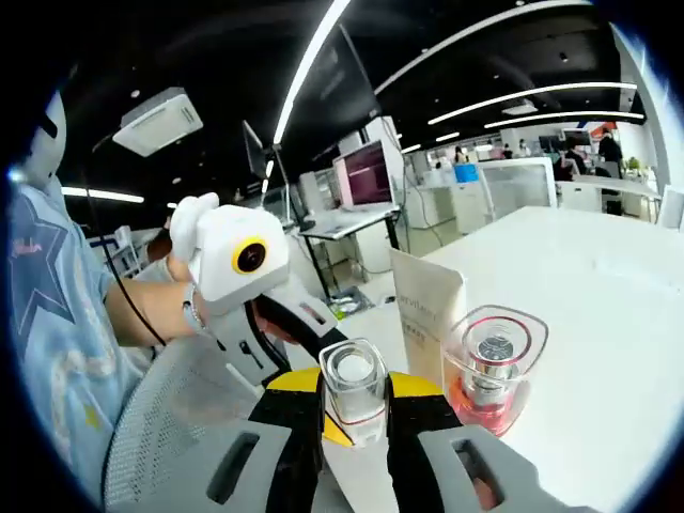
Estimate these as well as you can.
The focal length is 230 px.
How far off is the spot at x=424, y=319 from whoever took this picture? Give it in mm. Somewhere near 112 mm.
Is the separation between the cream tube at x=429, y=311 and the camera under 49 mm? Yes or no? no
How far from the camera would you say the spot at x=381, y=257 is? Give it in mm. The depth is 2154 mm.
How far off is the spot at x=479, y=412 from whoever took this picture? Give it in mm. Somewhere near 73 mm.
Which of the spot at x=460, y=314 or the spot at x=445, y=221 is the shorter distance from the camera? I'd say the spot at x=460, y=314.
